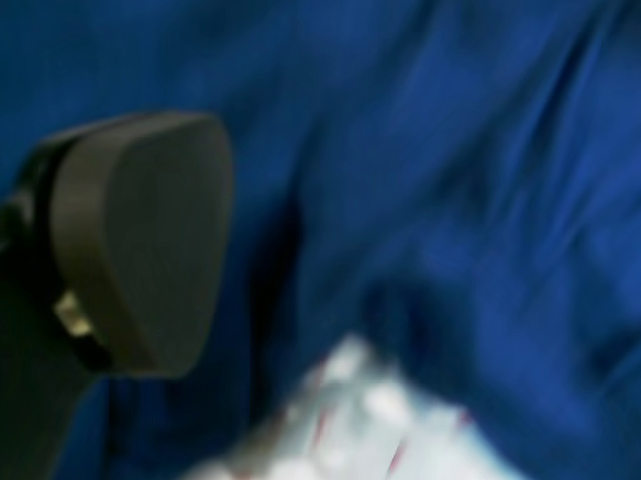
Find the depth of point <577, 314>. Reply in plain English.
About 0.232 m.
Along the viewing direction, how far away is point <505, 414>? Reply in plain English.
I'd say 0.235 m.
what depth is point <283, 164> at
Reply in plain English.
The depth is 0.262 m.
depth check: point <614, 208> beyond point <33, 47>?
no
Tell me if point <521, 188> is nearer to the camera than 0.41 m.
yes
